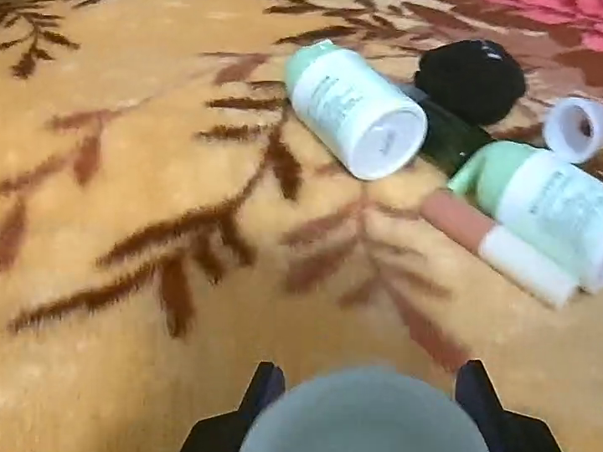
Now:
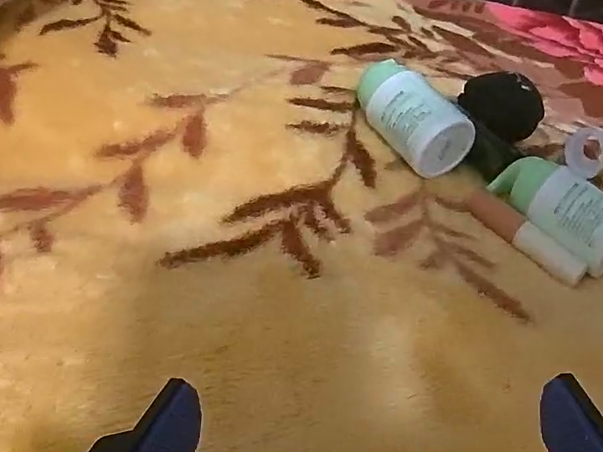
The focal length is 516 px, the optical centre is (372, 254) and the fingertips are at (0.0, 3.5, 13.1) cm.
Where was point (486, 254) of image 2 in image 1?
[438, 276]
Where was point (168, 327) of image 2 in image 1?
out of view
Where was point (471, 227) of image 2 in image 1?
[423, 239]
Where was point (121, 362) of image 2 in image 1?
out of view
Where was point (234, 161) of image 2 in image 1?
[124, 185]
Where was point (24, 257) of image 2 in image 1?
out of view
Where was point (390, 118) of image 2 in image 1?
[316, 110]
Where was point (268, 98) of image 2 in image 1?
[181, 104]
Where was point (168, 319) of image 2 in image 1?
out of view
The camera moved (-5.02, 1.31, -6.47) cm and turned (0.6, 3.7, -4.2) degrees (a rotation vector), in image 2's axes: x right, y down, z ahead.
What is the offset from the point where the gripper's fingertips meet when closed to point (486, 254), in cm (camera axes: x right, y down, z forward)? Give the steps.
Same point in image 1: (438, 276)
Lens distortion: small
Without the rotation = (438, 276) rotated by (-0.6, -3.7, 4.2) degrees = (402, 285)
Disparity in x = 402 - 486 = -84 px
Pixels from centre = 402 - 372 = 30 px
Depth = (focal length × move right - pixels from centre × move ahead) / disparity = (516 × (-5.02) - 30 × (-6.47)) / (-84) = (-2590.32 - (-194.1)) / (-84) = -2396.22 / (-84) = 28.5 cm
Right of the camera = (x - centre x) × depth / focal length = (486 - 372) × 28.5 / 516 = 6.3 cm
Down from the camera = (y - centre y) × depth / focal length = (254 - 254) × 28.5 / 516 = 0.0 cm
From the fingertips = (right, down, depth) - fingertips = (6.3, 0.0, 28.5) - (0.0, 3.5, 13.1) = (6.3, -3.5, 15.4) cm
Between the fingers? no
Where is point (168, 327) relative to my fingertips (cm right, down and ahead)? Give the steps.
Same point in image 1: out of view, so can't triangulate
Depth ≈ 17.4 cm
Right of the camera ≈ -7.3 cm
Down from the camera ≈ 2.7 cm
From the fingertips = (right, down, depth) - fingertips = (-7.3, 2.7, 17.4) - (0.0, 3.5, 13.1) = (-7.3, -0.8, 4.3) cm
Between the fingers? no
